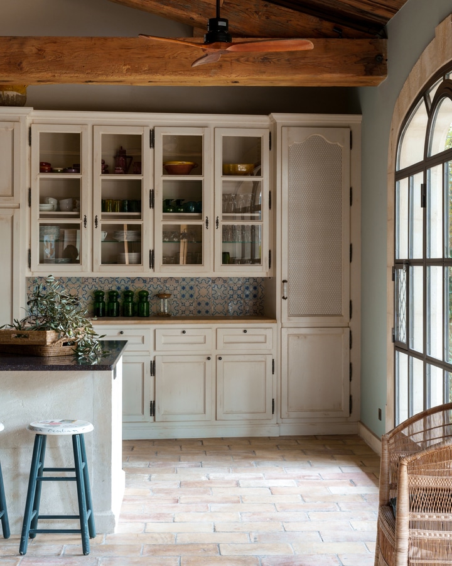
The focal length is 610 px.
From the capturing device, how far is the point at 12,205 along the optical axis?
16.1ft

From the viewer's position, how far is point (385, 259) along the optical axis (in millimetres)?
4434

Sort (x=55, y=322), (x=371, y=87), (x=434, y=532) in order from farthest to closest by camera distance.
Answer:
(x=371, y=87) > (x=55, y=322) > (x=434, y=532)

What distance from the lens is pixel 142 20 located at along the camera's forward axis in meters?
5.33

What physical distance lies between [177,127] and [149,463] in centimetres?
268

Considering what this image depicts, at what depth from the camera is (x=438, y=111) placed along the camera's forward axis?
11.7 ft

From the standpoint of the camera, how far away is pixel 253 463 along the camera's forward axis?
171 inches

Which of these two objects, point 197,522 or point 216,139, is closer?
point 197,522

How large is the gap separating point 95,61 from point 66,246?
4.99ft

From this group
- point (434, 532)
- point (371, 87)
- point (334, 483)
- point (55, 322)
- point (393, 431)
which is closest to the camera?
point (434, 532)

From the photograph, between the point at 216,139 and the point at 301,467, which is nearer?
the point at 301,467

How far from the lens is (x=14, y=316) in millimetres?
4926

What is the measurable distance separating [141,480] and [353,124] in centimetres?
326

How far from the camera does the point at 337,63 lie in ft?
14.1

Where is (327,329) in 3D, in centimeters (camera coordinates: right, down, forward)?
(84, 39, 505)

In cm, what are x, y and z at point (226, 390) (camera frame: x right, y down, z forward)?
(0, 89, 500)

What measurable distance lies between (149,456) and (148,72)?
2749mm

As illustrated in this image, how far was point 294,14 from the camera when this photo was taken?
4.55 m

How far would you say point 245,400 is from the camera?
5.02 meters

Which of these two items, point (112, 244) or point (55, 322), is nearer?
point (55, 322)

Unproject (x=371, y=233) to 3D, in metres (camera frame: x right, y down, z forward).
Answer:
(1.15, -0.39, 4.79)

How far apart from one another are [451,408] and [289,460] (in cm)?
214

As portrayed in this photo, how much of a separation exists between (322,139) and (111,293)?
224cm
